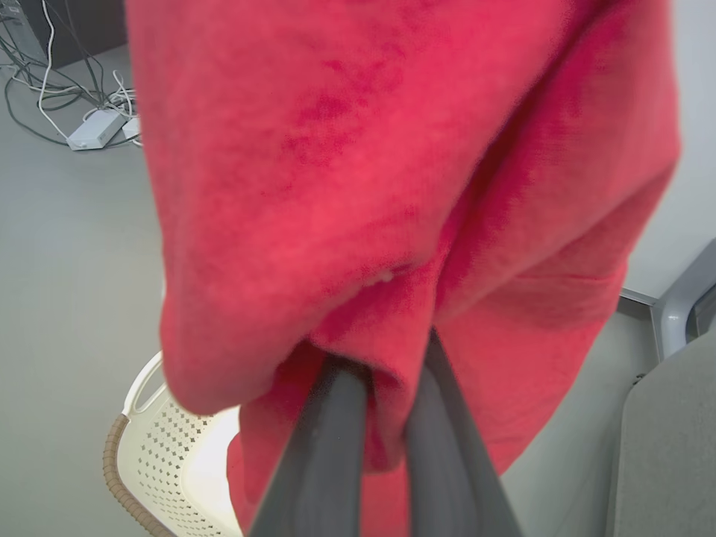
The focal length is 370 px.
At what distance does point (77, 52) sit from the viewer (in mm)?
1404

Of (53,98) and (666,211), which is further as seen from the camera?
(53,98)

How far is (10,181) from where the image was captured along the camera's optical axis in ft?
3.091

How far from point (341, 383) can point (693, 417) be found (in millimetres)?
392

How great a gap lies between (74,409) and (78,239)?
401 millimetres

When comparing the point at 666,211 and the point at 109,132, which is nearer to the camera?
the point at 666,211

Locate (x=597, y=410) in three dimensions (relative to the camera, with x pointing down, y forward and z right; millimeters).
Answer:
(224, 537, 375)

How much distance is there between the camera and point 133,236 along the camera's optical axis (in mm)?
805

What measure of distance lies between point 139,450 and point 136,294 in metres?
0.367

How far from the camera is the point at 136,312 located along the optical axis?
2.201 feet

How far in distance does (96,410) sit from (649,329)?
0.940 meters

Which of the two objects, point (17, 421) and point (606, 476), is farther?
point (17, 421)

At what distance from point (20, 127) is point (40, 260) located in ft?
2.219

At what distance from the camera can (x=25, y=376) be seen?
0.592 metres

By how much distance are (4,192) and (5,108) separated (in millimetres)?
535

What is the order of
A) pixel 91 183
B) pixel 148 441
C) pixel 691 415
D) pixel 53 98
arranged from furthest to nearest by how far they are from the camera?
pixel 53 98 > pixel 91 183 > pixel 148 441 > pixel 691 415

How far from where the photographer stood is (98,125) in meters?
1.062

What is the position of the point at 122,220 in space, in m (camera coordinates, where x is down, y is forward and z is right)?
(-0.106, 0.838, -0.518)

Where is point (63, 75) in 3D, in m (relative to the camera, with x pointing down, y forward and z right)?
(-0.710, 1.373, -1.083)

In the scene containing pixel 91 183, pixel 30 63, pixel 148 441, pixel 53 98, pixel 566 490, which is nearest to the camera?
pixel 148 441

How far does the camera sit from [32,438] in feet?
1.733

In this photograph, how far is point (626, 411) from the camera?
0.409 meters

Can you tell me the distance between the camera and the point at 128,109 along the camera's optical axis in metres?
1.119
